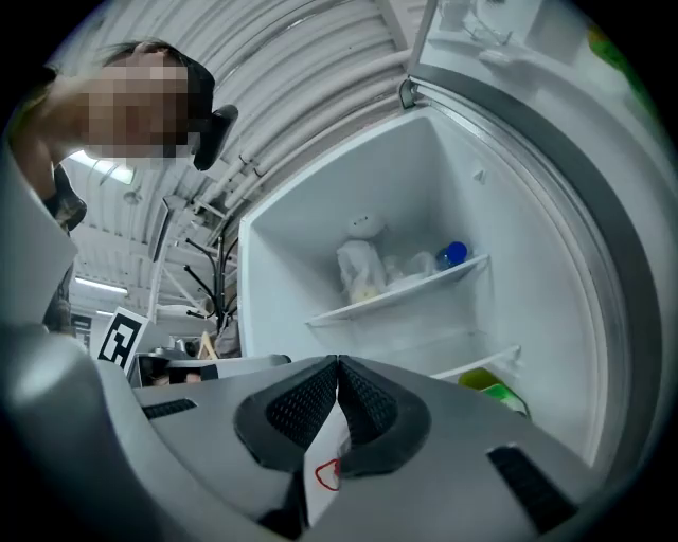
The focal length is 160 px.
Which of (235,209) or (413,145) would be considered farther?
(235,209)

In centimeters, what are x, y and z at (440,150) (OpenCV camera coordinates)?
(18.0, -21.7, 21.6)

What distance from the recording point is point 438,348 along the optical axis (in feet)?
1.457

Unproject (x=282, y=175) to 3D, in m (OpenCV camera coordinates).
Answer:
(-0.507, -0.873, 1.260)

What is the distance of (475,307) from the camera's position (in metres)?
0.356

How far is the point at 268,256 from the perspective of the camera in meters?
0.351

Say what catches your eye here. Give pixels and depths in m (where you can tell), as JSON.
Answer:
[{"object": "small white tag", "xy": [321, 466]}, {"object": "blue-capped bottle", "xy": [453, 253], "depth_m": 0.287}, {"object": "green bottle", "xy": [498, 392]}, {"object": "plastic bag", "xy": [358, 268], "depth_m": 0.438}]

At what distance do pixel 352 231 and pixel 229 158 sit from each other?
168.5 cm

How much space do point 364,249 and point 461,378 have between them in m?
0.458

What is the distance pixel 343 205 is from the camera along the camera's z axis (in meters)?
0.347

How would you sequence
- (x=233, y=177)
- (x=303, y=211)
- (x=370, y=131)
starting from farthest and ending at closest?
(x=233, y=177) → (x=303, y=211) → (x=370, y=131)

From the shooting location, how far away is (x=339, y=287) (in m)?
0.605

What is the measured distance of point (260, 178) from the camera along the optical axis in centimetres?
114.7

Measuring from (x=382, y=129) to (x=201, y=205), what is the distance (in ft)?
5.792

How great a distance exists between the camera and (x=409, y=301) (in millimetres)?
528

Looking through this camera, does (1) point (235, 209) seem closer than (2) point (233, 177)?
No

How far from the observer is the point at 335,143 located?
110.3 cm

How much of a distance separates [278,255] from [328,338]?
264mm
